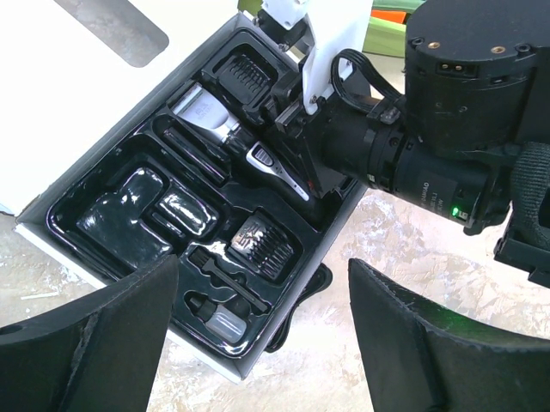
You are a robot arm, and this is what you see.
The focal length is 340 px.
Along the viewing direction, how far away is the spot at pixel [416, 101]? Round it. -> 15 centimetres
From the camera's viewpoint, is the spot at pixel [295, 85] closer in than the spot at pixel [60, 294]? True or false? -> True
What's nearer the camera in this picture, the spot at pixel [478, 279] or the spot at pixel [64, 15]? -> The spot at pixel [64, 15]
What's the straight distance from the spot at pixel [64, 15] over to the spot at pixel [60, 294]? Round it. -> 23 centimetres
How far apart are the spot at pixel [295, 85] and the spot at pixel [416, 101] in real space, point to point? Round it. -> 9 centimetres
Tell me how far into the scene the spot at pixel [474, 210] sits, measured from the camera. Round it. -> 18 centimetres
How far back from the lens is the spot at pixel [503, 275]? Round it. -> 48 centimetres
